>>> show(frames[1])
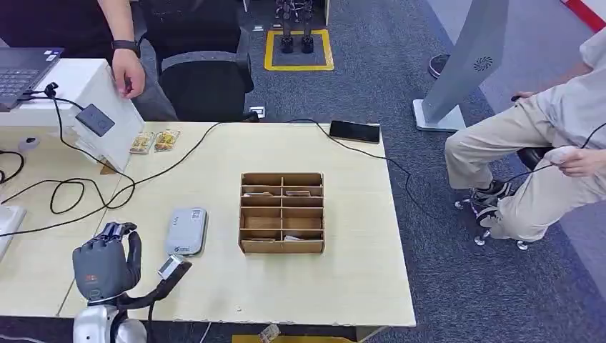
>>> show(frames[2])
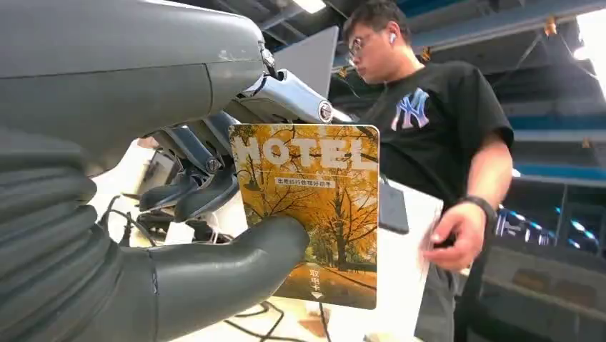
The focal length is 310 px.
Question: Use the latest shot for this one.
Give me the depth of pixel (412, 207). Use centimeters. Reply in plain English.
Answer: I'd say 51.6 cm.

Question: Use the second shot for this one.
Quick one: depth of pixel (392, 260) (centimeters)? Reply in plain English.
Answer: The camera is 49.6 cm from pixel (392, 260).

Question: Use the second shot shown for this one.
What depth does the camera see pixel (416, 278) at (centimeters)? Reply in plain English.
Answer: It's about 52.1 cm away.

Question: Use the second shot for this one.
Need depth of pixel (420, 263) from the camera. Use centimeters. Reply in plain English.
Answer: About 52.6 cm.

